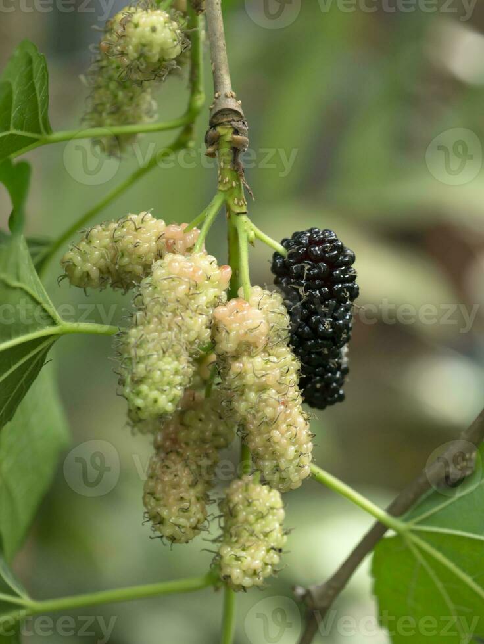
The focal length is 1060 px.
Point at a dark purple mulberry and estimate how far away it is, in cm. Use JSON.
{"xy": [319, 309], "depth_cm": 14.5}
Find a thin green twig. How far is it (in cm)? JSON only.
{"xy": [356, 499], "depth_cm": 15.6}
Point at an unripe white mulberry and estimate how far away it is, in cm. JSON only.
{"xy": [265, 385], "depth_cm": 13.5}
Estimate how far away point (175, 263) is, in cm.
13.5
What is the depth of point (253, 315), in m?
0.135
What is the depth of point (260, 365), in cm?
13.5
